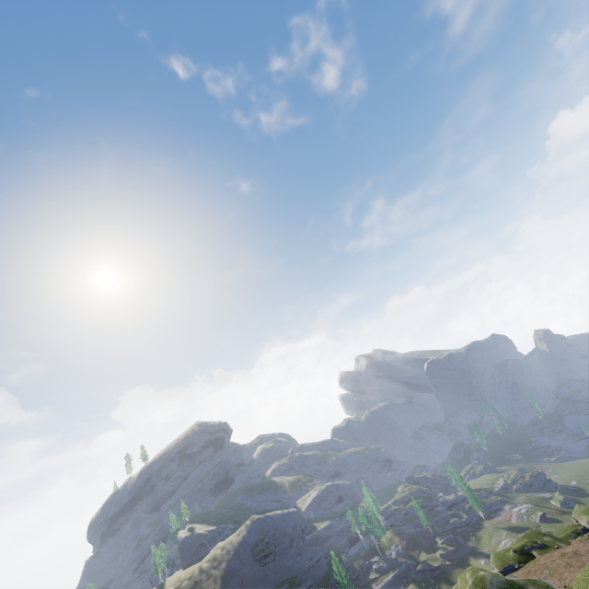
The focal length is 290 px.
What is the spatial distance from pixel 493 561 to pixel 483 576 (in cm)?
2174

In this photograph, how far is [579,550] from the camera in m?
38.3

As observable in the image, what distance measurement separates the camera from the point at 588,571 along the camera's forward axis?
2319 cm

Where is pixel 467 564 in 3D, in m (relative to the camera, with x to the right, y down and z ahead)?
(45.17, 70.34, 76.69)

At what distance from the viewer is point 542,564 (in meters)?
38.2

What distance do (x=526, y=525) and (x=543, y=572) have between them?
2330 inches

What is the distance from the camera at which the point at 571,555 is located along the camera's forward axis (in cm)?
3778

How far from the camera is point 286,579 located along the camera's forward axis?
79625mm

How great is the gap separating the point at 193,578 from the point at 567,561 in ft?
283

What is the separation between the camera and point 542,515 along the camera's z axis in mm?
78688

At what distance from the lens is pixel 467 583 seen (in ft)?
138

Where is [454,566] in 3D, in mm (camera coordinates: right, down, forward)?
(42223, 71913, 77875)

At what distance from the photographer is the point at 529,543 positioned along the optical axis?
42.3 metres

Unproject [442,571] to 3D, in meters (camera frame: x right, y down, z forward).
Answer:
(38.93, 73.14, 77.62)

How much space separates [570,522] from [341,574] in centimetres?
5990

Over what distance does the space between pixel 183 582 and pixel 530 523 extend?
310 feet

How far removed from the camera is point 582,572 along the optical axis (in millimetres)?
23500
